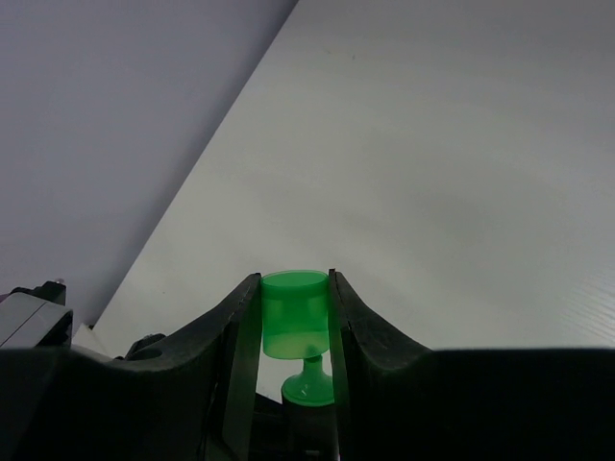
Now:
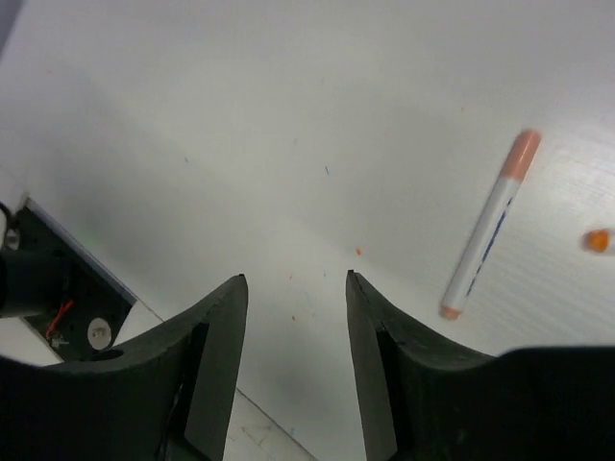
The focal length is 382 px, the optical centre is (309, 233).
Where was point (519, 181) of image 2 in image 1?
out of view
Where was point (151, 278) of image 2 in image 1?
out of view
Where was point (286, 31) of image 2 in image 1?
hidden
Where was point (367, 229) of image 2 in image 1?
out of view
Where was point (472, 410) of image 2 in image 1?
on the gripper
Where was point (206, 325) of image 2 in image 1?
on the gripper
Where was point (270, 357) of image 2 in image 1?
out of view
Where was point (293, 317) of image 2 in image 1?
out of view
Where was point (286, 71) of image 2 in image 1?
hidden
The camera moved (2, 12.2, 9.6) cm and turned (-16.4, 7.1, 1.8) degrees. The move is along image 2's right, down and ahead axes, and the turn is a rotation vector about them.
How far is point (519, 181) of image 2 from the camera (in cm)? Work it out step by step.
Same point in image 1: out of view, so can't triangulate
Depth by eye ≈ 23.3 cm
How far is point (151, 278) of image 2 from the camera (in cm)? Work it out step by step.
Same point in image 1: out of view, so can't triangulate
Depth by eye ≈ 33.6 cm
